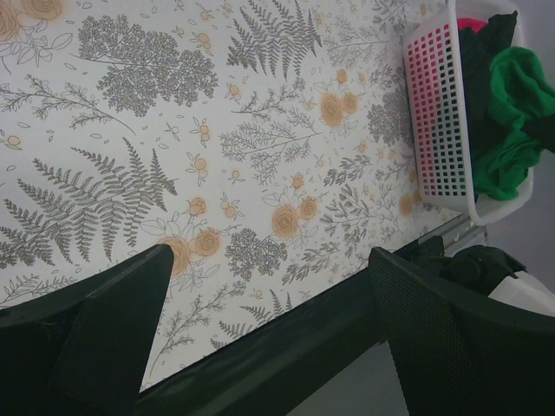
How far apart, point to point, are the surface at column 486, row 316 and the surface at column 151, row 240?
29.7 cm
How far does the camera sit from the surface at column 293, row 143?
42.6 cm
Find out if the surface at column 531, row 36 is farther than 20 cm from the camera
yes
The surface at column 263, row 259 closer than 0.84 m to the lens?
yes
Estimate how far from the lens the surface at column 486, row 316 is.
7.2 cm
